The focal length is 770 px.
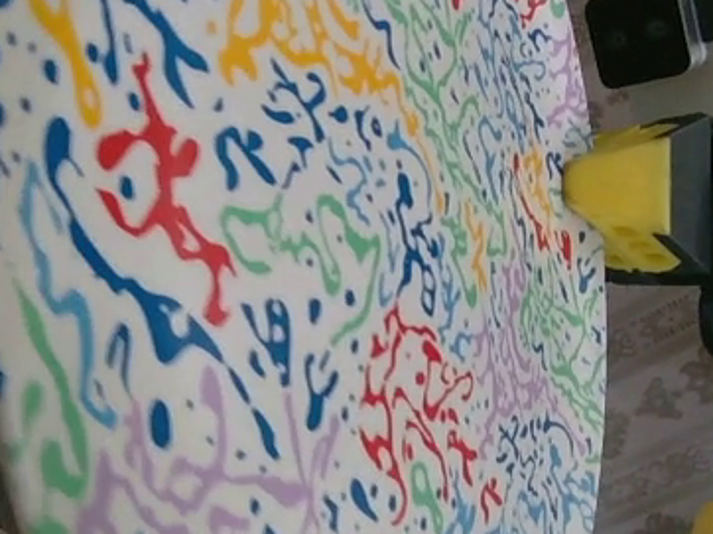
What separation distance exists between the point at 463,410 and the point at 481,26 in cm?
10.2

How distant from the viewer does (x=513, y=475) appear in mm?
193

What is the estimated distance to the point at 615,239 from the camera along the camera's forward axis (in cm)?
27.9

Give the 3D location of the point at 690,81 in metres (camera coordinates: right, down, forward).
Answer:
(0.139, -0.077, 0.324)

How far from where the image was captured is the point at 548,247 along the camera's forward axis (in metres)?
0.244

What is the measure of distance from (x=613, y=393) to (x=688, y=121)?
0.553 metres

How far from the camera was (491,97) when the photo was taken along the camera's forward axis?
208 mm

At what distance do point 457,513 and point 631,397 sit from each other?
0.678m

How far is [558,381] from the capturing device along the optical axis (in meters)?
0.235

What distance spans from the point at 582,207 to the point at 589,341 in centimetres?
4.5

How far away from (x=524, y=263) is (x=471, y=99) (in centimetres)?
5.3

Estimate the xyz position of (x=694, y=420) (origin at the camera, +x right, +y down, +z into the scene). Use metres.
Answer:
(0.335, 0.153, 0.776)

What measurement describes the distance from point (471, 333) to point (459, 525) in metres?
0.043

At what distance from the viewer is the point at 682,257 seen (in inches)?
11.02

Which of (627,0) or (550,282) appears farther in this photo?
(627,0)

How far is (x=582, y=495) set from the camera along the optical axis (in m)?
0.236

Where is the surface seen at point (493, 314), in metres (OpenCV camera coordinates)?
(0.034, 0.012, 0.195)

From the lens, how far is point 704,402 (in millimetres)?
769

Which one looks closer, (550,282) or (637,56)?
(550,282)

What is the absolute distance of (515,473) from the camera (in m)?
0.194
